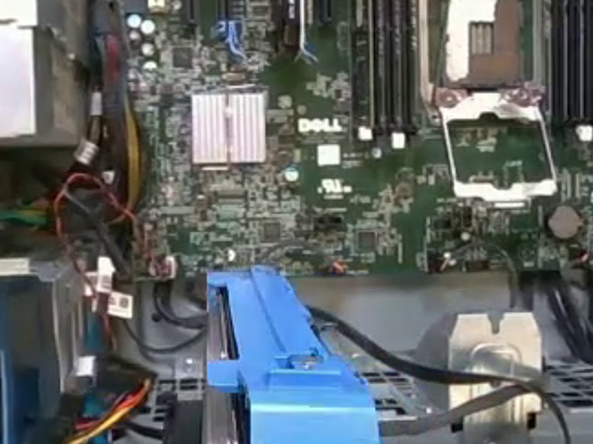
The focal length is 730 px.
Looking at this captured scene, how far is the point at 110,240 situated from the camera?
36.4 cm

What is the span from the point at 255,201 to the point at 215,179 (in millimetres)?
28

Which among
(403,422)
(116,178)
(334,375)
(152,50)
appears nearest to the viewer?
(334,375)

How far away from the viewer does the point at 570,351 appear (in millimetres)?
508

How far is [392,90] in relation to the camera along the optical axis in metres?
0.454

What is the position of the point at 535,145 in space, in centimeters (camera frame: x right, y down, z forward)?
(14.8, -4.8, 47.4)

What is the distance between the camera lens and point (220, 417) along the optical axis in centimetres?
12.3

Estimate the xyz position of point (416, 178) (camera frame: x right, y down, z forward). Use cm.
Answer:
(7.3, -2.7, 46.4)

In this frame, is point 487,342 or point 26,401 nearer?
point 26,401

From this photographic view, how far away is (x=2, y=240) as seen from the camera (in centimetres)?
35.4

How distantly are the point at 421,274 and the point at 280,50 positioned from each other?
169 mm

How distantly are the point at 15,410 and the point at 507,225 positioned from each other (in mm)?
315

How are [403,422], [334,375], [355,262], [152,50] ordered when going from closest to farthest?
1. [334,375]
2. [403,422]
3. [152,50]
4. [355,262]

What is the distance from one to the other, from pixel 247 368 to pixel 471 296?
0.385 meters

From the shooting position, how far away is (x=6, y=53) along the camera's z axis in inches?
11.08

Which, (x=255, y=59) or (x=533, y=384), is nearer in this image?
(x=533, y=384)

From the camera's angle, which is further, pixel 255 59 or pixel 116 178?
pixel 255 59

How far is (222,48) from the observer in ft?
1.443

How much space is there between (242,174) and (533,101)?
0.185 m

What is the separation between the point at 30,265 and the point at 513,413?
0.257 meters

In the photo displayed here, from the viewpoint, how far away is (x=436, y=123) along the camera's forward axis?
0.462m

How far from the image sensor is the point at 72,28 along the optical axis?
36.4 centimetres

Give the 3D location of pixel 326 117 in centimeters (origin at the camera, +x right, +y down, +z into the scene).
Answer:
(1.8, -6.4, 45.3)
